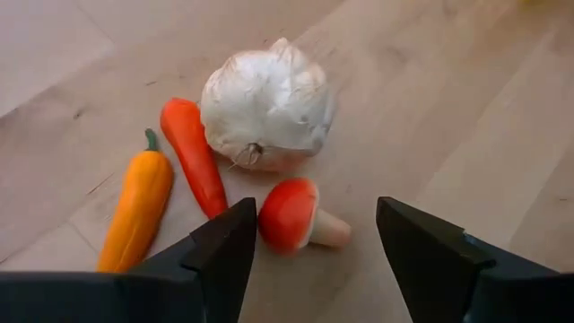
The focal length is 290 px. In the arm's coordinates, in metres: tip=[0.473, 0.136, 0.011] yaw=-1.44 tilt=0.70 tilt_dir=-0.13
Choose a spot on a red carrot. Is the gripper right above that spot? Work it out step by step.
Red carrot: at (193, 156)
Where the gripper would land: (316, 215)
Offset right in the image ≈ -0.046 m
Offset up in the image ≈ 0.020 m
Image right, in the arm's axes = (cos(yaw), sin(yaw)) = (cos(-1.44), sin(-1.44)) = (0.130, -0.991)
Image up, in the arm's axes = (-sin(yaw), cos(yaw)) = (0.991, 0.130)
Move = offset right × image right + offset up × image up = -0.046 × (0.130, -0.991) + 0.020 × (0.991, 0.130) = (0.014, 0.048) m
Target = tip + move = (0.473, 0.136) + (0.014, 0.048) = (0.487, 0.184) m
Length of the move = √(0.014² + 0.048²) = 0.050 m
Lined up (within 0.02 m)? 0.050 ≥ 0.02, so no
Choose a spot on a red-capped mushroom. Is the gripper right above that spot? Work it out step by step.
Red-capped mushroom: at (300, 215)
Where the gripper would land: (316, 215)
Offset right in the image ≈ -0.008 m
Offset up in the image ≈ -0.002 m
Image right, in the arm's axes = (cos(yaw), sin(yaw)) = (cos(-1.44), sin(-1.44)) = (0.130, -0.991)
Image up, in the arm's axes = (-sin(yaw), cos(yaw)) = (0.991, 0.130)
Move = offset right × image right + offset up × image up = -0.008 × (0.130, -0.991) + (-0.002) × (0.991, 0.130) = (-0.003, 0.008) m
Target = tip + move = (0.473, 0.136) + (-0.003, 0.008) = (0.470, 0.144) m
Length of the move = √((-0.003)² + 0.008²) = 0.009 m
Lined up (within 0.02 m)? 0.009 < 0.02, so yes
